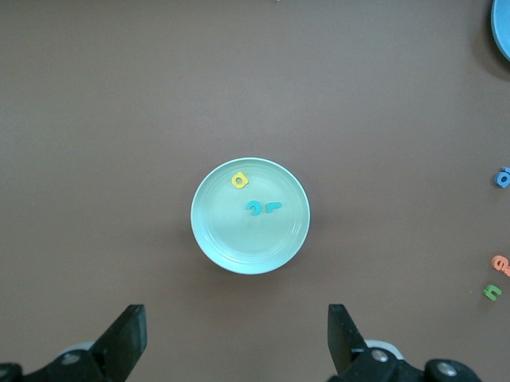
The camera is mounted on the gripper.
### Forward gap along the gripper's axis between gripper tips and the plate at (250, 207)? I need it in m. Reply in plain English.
The forward offset of the plate at (250, 207) from the gripper's fingertips along the gripper's pointing direction is 0.367 m.

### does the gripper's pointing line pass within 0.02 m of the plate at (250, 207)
Yes

